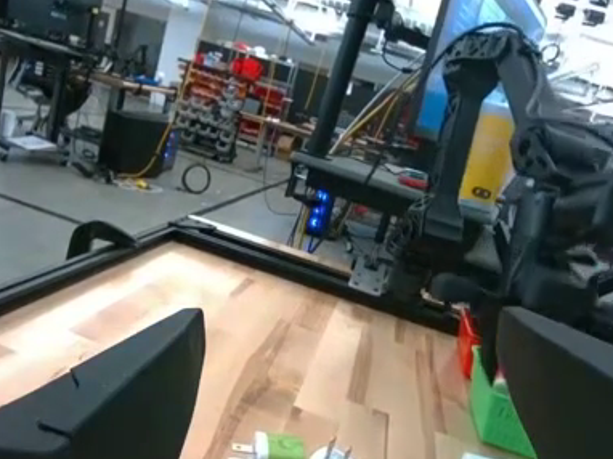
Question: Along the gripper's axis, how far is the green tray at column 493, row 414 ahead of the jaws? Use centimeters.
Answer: 31.1

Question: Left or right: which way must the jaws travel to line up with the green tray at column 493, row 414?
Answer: right

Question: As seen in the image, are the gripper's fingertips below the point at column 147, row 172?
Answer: yes

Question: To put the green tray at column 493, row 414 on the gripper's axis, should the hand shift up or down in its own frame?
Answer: down

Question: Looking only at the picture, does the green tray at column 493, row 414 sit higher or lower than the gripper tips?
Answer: lower

